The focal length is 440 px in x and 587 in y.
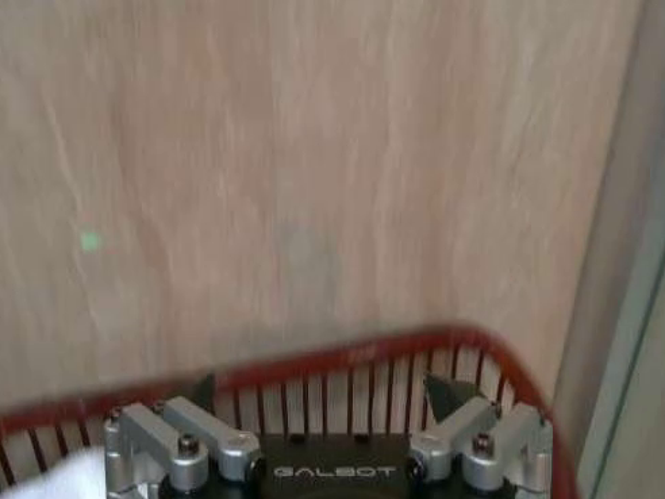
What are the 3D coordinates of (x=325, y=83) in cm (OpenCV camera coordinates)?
(-0.5, -8.5, 29.4)

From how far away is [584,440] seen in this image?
0.405 m

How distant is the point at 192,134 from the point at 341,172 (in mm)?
107

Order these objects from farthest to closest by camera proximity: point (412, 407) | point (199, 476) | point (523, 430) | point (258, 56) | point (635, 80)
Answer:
1. point (412, 407)
2. point (635, 80)
3. point (258, 56)
4. point (523, 430)
5. point (199, 476)

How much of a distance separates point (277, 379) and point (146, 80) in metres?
0.190

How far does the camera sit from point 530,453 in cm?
15.2

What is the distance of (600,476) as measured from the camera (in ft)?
1.390

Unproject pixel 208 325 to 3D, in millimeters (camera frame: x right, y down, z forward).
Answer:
(-97, 44, 335)

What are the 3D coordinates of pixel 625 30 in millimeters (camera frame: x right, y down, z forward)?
(211, -119, 326)

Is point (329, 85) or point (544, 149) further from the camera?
point (544, 149)

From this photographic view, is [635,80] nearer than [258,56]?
No

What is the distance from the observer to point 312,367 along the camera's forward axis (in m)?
0.348

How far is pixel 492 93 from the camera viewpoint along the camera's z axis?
324 mm

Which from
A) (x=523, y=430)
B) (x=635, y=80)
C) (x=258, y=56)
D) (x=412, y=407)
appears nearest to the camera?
(x=523, y=430)

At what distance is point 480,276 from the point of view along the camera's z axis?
1.228 feet

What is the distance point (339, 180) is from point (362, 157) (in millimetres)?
21

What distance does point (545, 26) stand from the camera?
1.035 feet

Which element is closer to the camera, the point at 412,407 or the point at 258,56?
the point at 258,56

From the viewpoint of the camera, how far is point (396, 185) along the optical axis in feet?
1.086

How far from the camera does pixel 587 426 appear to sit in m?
0.400

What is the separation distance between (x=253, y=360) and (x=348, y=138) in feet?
0.506

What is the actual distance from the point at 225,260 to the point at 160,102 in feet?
0.316

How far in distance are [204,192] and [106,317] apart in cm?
10.6
